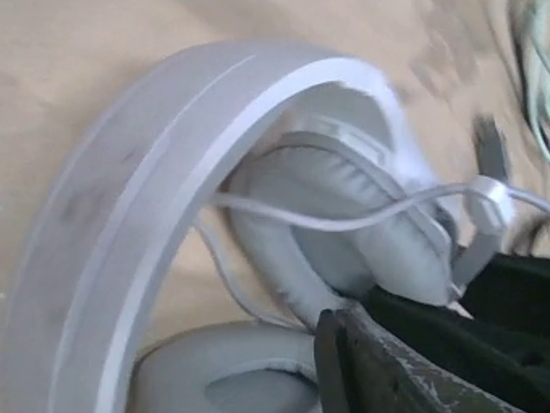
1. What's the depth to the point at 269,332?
roughly 31.9 centimeters
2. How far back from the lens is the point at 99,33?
roughly 26.0 centimeters
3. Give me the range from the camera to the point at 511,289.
roughly 29.7 centimeters
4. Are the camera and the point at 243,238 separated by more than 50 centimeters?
no
